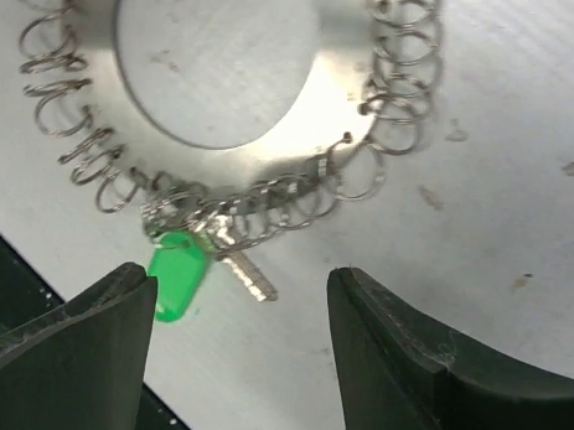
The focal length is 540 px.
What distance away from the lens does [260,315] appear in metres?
0.23

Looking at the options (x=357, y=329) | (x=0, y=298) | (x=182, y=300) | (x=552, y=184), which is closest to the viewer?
(x=357, y=329)

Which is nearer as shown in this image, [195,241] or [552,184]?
[552,184]

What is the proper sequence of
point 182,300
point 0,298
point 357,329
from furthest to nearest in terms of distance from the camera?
point 0,298 > point 182,300 > point 357,329

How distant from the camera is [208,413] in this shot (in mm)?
248

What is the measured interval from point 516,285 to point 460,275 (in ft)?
0.06

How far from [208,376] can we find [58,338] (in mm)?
164

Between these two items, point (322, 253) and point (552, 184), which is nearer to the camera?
point (552, 184)

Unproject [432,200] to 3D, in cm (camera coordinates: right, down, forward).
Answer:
(5.1, -0.5, 19.4)

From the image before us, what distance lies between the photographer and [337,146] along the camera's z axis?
0.20 meters

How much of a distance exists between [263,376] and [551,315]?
115mm

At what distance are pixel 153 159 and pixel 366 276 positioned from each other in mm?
126

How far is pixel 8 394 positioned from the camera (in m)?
0.06

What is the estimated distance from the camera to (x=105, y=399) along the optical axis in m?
0.10

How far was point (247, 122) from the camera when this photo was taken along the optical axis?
0.21 m

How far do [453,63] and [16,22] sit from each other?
0.606ft

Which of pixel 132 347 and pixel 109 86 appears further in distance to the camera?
pixel 109 86

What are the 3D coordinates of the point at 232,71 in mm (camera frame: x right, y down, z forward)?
(-21, -55, 204)

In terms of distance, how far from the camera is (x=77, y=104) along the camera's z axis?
229 millimetres

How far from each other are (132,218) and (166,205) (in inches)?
0.79

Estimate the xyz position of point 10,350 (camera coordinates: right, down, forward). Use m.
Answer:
(-0.044, 0.022, 0.083)

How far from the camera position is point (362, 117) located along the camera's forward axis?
193 millimetres

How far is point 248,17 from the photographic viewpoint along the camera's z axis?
0.20 metres
